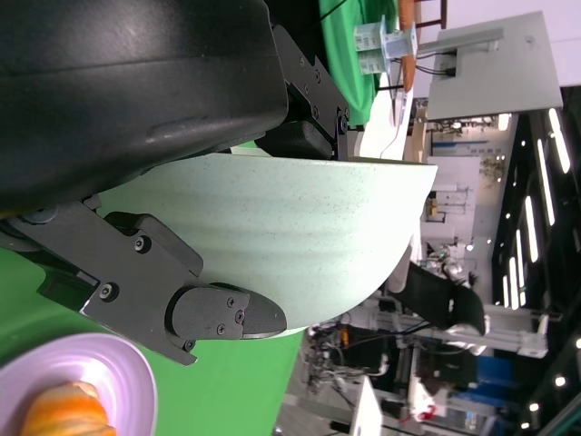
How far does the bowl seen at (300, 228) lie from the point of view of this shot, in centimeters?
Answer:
12.7cm
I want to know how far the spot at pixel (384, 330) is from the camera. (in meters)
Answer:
2.412m
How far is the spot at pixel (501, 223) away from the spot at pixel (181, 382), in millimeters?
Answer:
5385mm
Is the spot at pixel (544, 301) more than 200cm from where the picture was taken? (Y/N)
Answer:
Y
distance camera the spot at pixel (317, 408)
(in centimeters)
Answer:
200.6cm
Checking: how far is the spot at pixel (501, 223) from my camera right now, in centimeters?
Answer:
491.2cm
